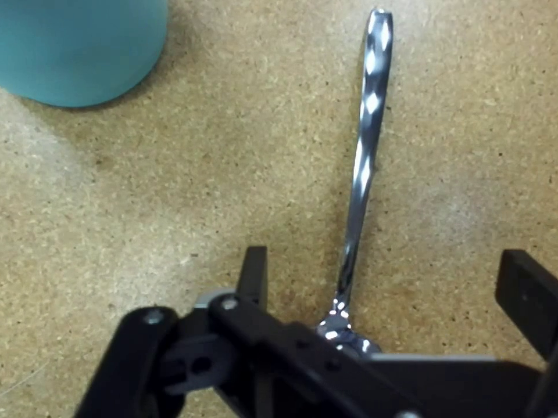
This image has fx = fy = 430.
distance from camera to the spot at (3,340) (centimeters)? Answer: around 18.6 centimeters
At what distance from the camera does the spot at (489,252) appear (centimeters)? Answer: around 20.1 centimeters
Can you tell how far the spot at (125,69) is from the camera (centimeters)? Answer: around 19.1 centimeters
